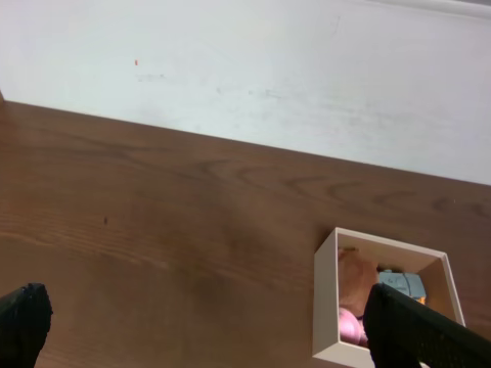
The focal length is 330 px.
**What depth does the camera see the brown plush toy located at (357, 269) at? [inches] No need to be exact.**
roughly 21 inches

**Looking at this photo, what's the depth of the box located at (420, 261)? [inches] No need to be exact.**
roughly 22 inches

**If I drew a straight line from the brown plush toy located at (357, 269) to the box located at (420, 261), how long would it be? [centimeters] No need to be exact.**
roughly 13 centimeters

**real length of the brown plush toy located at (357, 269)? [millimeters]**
roughly 105 millimeters

